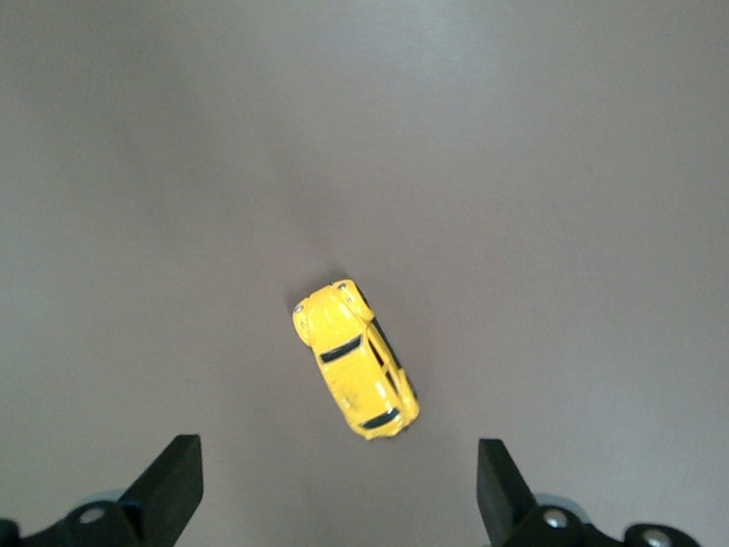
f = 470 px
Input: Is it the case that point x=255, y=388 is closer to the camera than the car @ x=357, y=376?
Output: Nope.
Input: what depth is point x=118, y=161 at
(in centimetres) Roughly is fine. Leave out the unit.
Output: 32
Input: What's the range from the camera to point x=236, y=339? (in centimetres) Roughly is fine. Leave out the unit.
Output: 32
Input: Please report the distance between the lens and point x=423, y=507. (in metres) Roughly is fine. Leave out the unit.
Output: 0.32
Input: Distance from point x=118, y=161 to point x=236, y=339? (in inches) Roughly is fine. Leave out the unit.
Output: 6
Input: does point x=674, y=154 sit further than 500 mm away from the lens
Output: Nope.
